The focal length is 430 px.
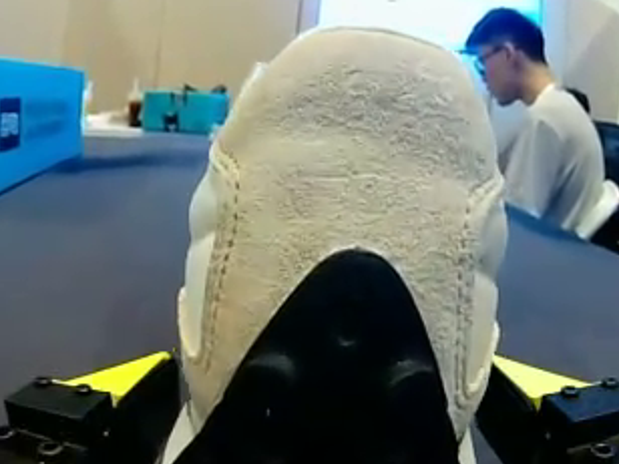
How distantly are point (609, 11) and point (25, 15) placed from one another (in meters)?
3.81

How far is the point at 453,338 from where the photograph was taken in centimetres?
6.2

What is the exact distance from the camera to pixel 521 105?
3.486ft

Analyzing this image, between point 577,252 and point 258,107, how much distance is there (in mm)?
417

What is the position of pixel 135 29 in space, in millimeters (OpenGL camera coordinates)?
(-1038, 1167, -2143)

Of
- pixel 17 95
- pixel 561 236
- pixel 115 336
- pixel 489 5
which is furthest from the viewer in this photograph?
pixel 489 5

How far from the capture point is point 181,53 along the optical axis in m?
2.18

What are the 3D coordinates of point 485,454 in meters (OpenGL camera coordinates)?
(0.057, -0.076, -0.120)

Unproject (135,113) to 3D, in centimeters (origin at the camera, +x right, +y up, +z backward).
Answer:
(-73.6, 48.5, -163.3)

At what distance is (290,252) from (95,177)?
1.648 ft

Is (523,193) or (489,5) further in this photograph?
(489,5)

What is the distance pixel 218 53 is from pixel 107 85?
0.72 m

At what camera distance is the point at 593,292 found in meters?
0.27

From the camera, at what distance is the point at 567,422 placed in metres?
0.06

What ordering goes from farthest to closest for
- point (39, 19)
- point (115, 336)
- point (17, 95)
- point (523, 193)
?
point (39, 19)
point (523, 193)
point (17, 95)
point (115, 336)

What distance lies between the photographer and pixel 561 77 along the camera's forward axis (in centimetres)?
209.5

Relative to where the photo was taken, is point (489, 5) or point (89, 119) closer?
point (489, 5)

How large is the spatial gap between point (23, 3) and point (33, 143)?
7.405ft

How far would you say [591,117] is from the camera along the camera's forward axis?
2.29 m

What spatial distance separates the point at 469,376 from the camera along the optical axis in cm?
6.7

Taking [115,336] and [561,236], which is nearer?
[115,336]

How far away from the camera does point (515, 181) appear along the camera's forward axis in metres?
0.93

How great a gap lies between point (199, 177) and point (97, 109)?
7.215ft
